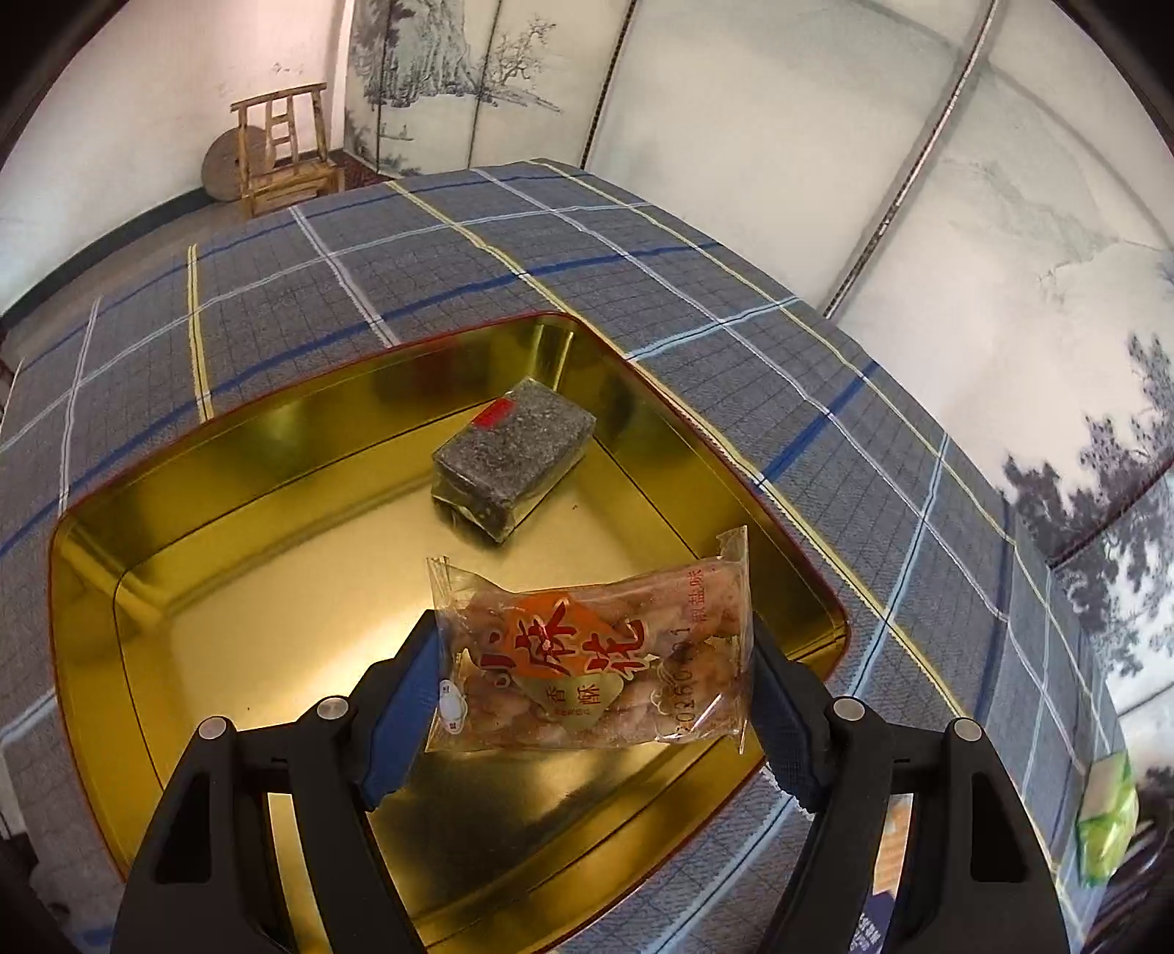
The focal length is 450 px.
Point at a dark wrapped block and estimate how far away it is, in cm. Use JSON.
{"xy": [514, 459], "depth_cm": 16.1}
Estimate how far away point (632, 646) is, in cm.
9.7
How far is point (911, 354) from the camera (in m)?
0.456
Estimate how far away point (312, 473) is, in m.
0.166
